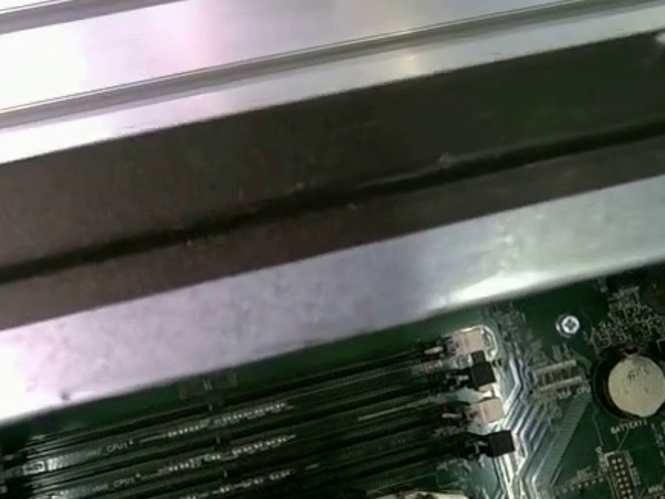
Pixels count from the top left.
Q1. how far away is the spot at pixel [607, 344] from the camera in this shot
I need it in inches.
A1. 8.0 in

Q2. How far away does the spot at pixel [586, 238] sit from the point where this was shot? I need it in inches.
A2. 1.9 in

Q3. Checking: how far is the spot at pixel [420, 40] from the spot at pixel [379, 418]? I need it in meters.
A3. 0.146 m

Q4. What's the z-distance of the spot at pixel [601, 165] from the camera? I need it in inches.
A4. 2.0 in

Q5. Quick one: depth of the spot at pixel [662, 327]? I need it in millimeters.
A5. 207 mm

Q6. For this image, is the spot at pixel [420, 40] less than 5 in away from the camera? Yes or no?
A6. no

